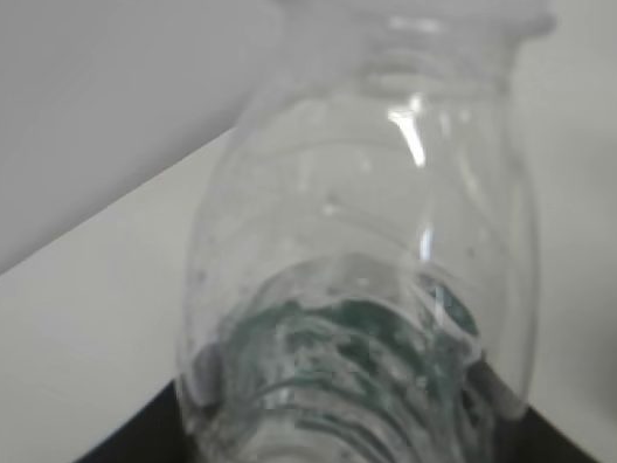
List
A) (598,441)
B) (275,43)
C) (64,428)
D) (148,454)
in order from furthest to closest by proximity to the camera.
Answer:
(275,43), (64,428), (598,441), (148,454)

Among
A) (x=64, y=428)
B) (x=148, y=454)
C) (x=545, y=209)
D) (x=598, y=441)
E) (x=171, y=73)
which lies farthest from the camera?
(x=171, y=73)

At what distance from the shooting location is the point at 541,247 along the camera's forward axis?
28.4 cm

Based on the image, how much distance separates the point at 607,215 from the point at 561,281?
0.051m

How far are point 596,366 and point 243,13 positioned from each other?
1.049ft

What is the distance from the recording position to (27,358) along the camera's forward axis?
306mm

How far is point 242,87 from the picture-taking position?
1.441 ft

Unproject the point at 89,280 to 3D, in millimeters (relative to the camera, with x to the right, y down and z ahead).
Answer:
(-126, 28, 339)

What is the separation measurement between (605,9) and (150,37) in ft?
1.120

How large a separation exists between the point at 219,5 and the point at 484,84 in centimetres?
19.0

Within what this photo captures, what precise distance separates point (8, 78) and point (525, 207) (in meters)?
0.288

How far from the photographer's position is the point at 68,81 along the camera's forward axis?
34.6cm

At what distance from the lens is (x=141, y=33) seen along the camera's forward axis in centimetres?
36.4

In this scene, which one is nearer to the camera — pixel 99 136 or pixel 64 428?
pixel 64 428

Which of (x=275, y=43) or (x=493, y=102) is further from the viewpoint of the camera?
(x=275, y=43)

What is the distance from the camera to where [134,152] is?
40.0cm

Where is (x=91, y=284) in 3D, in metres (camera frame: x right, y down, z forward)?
(-0.123, 0.030, 0.336)

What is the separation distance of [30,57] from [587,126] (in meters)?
0.324

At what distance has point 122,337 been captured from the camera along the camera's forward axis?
301mm

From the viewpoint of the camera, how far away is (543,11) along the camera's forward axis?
443mm

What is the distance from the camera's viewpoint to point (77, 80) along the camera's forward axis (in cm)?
35.0

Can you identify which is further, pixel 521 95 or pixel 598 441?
pixel 521 95

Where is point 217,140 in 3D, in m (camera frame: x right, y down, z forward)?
(-0.066, -0.066, 0.420)
